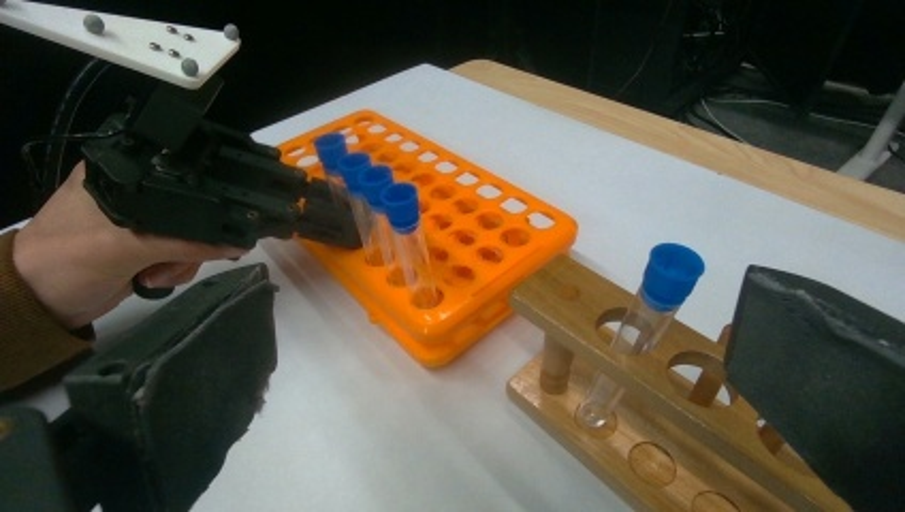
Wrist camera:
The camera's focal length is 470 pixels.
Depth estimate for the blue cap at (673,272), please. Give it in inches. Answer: roughly 5.6 inches
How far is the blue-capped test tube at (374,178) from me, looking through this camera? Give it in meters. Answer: roughly 0.218 meters
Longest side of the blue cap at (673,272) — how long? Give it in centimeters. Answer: roughly 2.1 centimeters
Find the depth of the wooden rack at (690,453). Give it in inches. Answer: roughly 8.1 inches
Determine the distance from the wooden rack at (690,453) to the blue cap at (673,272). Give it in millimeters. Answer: roughly 112 millimeters
